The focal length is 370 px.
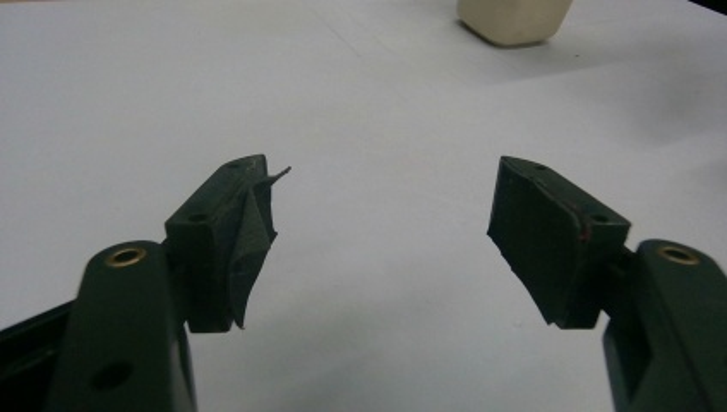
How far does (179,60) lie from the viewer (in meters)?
0.26

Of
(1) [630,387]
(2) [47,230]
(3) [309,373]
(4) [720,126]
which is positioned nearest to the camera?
(1) [630,387]

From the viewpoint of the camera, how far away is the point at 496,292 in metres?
0.16

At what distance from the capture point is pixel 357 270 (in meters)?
0.16

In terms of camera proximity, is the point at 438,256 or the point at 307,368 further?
the point at 438,256

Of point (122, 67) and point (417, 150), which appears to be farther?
point (122, 67)

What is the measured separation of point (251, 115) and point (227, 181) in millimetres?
147

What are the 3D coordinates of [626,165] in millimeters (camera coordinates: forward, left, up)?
(232, -167, 25)

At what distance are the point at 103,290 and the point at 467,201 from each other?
0.17 m

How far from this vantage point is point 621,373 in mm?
68

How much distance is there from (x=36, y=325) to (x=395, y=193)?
0.15m

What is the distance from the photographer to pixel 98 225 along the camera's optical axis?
15.9cm

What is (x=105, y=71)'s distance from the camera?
24.2cm

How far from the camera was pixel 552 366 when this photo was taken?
13.8 cm

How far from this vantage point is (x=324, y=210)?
180 millimetres

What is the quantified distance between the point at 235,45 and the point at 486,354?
0.27 metres

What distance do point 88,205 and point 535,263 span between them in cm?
18.3

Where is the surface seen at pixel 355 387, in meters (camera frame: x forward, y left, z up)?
(0.126, 0.002, -0.062)

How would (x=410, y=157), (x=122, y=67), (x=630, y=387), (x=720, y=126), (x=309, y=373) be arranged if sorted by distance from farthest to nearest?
(x=720, y=126) > (x=122, y=67) > (x=410, y=157) > (x=309, y=373) > (x=630, y=387)

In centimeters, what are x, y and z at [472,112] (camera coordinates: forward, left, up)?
(25.6, -7.6, 6.4)

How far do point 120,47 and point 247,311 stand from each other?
0.24m

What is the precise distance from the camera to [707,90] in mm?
320

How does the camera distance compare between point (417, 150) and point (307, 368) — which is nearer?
point (307, 368)
